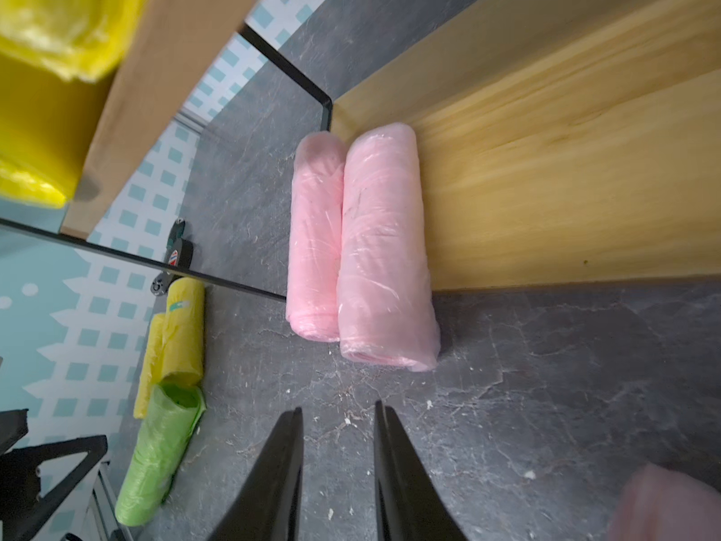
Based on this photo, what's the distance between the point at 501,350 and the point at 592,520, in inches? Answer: 2.6 inches
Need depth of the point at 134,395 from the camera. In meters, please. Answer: 0.549 meters
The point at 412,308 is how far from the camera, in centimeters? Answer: 15.0 centimeters
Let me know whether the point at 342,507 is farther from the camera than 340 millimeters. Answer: nope
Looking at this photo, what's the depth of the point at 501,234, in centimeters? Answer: 17.0 centimeters
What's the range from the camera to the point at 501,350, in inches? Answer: 6.5 inches
